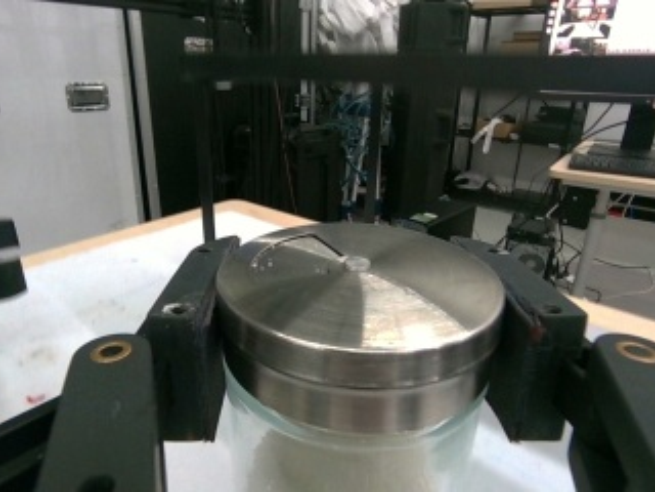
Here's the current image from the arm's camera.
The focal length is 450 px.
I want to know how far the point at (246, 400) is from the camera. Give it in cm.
It's about 7.6 cm away.
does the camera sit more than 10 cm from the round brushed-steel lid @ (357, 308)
Nope
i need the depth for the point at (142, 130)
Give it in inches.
About 72.2 in from the camera.
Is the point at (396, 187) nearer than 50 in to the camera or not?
Nope
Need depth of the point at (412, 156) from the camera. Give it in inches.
Looks like 95.4 in.
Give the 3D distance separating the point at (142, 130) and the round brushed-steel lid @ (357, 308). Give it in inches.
About 78.4 in, straight-line.
